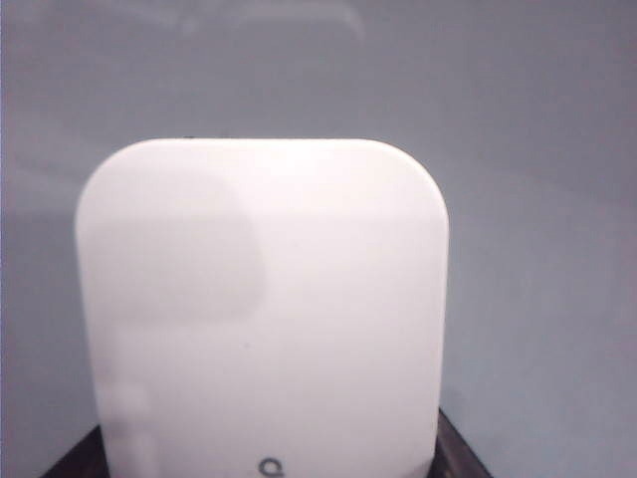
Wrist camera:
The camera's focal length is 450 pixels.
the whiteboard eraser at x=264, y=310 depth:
7.6 centimeters.
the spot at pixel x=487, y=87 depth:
18.2 centimeters.
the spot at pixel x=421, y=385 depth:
8.1 centimeters.
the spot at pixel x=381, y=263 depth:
7.6 centimeters.
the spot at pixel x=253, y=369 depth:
7.8 centimeters.
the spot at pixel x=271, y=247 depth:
7.4 centimeters.
